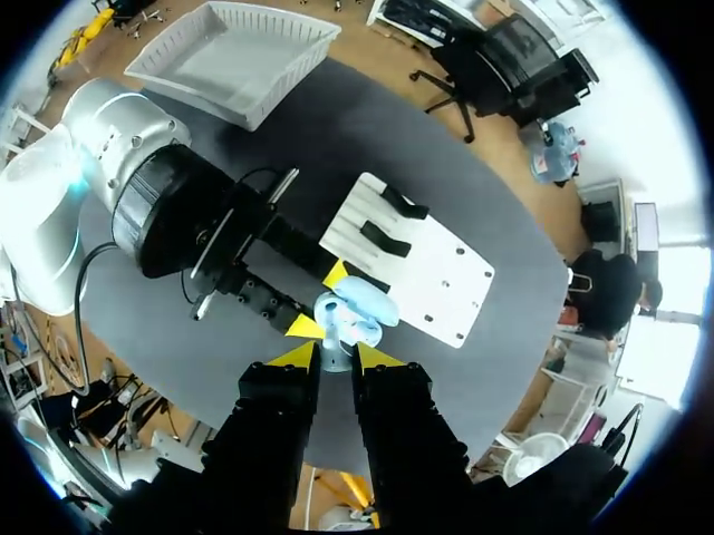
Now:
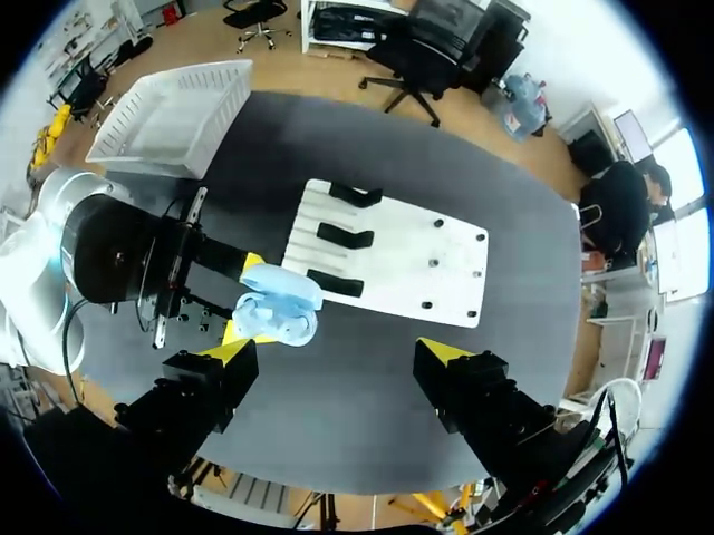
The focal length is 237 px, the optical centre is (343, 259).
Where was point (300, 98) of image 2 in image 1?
[370, 82]
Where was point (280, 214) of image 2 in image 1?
[327, 196]
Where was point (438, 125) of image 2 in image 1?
[472, 141]
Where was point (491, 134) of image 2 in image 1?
[516, 166]
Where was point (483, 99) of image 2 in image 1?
[521, 131]
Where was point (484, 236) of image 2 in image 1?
[491, 274]
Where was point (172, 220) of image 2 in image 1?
[252, 192]
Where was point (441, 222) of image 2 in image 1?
[462, 251]
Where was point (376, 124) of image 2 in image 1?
[436, 139]
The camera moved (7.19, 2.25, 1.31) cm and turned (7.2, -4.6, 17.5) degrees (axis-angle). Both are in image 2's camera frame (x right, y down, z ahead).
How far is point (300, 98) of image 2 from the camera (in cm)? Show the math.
Same point in image 1: (370, 82)
Lens distortion: too large to triangulate
Depth by eye ≈ 36.5 cm
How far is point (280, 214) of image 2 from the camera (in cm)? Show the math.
Same point in image 1: (327, 196)
Lens distortion: small
Corrected for the turn = (327, 196) rotated by (-7.2, 4.6, -17.5) degrees = (333, 231)
Parallax in x = 333 - 280 = 53 px
Pixels from centre = 333 - 343 = -10 px
Depth = (focal length · move right - pixels from centre · move ahead) / parallax = (237 · 7.19 - (-10) · 1.31) / 53 = (1704.03 - (-13.1)) / 53 = 1717.13 / 53 = 32.4 cm
